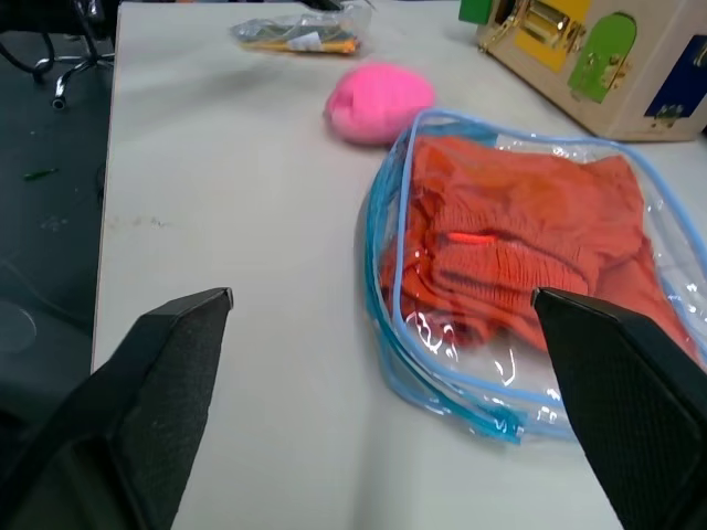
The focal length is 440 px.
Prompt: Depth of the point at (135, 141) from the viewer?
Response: 35.3 cm.

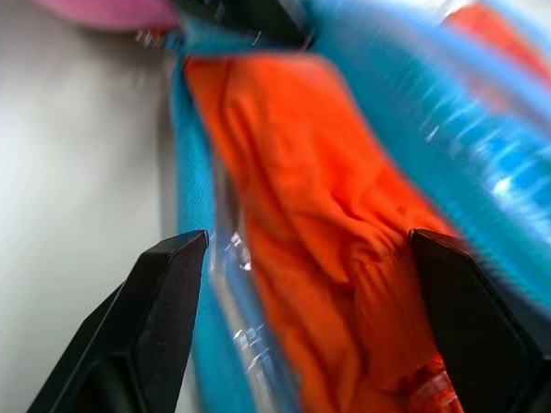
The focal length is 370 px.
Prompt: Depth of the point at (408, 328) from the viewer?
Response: 8.7 cm.

